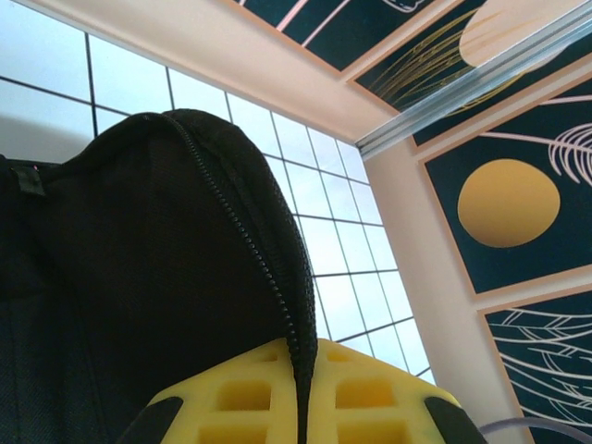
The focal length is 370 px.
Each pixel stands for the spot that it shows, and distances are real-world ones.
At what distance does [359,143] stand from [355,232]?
30.1 cm

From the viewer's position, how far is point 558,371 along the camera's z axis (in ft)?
2.158

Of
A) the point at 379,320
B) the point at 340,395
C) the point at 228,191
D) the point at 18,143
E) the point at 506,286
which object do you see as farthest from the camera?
the point at 506,286

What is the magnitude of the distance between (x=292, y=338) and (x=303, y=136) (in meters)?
0.643

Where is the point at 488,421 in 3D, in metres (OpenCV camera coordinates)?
(0.385, 0.390, 0.717)

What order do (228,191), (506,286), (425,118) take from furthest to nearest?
(425,118), (506,286), (228,191)

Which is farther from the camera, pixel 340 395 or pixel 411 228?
pixel 411 228

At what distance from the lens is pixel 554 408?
25.87 inches

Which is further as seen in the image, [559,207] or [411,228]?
[411,228]

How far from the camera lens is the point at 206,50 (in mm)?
521

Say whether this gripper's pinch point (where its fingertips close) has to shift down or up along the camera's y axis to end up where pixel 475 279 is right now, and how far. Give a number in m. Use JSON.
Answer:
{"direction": "down", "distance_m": 0.081}

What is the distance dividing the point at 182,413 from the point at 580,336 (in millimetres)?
803

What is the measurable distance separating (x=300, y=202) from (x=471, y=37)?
430mm

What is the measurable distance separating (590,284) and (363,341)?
42.3 centimetres

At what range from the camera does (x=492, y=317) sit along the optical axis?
728 mm

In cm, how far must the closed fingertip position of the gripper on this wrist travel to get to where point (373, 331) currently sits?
55.8

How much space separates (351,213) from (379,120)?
268 mm

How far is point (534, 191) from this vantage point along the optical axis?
0.702m

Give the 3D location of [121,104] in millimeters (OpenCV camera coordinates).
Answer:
(-195, -135, 411)

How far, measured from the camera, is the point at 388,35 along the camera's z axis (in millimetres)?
591

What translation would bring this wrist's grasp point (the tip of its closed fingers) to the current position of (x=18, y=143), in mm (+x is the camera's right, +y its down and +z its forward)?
(-242, -104, 221)

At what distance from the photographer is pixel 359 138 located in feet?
2.938

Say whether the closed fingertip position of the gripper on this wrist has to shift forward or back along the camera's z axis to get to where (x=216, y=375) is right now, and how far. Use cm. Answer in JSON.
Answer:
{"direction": "back", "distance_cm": 2.2}

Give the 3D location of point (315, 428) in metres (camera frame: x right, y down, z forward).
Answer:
(0.003, 0.032, 0.057)

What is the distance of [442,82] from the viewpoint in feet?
2.504

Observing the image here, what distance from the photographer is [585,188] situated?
0.655 meters

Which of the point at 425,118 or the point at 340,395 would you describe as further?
the point at 425,118
